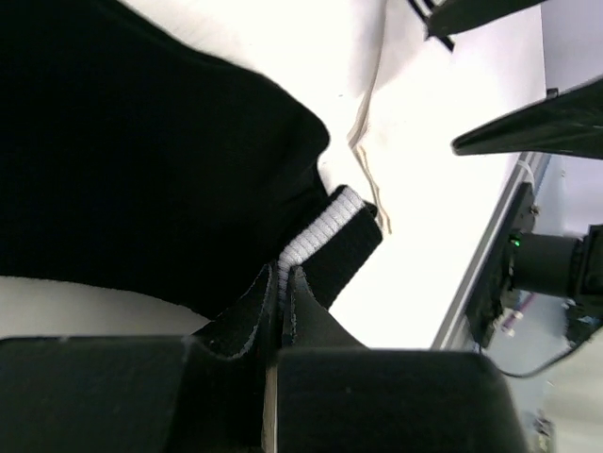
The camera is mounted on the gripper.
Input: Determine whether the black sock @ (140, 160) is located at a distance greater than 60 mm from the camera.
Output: Yep
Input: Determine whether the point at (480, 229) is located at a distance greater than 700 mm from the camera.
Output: Nope
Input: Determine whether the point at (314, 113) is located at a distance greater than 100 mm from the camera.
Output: Yep
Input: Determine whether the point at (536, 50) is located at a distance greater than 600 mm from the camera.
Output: Nope
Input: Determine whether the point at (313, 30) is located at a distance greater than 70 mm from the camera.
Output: Yep
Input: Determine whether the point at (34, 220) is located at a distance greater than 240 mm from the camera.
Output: Nope
